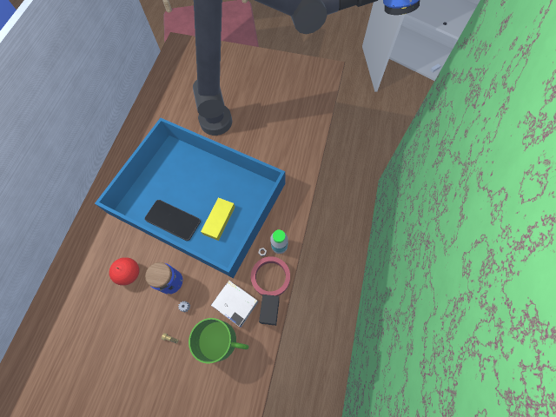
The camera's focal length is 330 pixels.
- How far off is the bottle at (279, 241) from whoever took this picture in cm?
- 79.8 centimeters
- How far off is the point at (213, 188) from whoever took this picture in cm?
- 94.8 centimeters
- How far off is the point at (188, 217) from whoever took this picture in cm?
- 90.8 centimeters
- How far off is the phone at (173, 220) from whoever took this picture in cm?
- 90.6 centimeters
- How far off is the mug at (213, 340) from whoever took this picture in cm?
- 79.4 centimeters
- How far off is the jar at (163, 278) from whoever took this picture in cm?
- 75.8 centimeters
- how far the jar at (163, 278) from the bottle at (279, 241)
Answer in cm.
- 27.8 centimeters
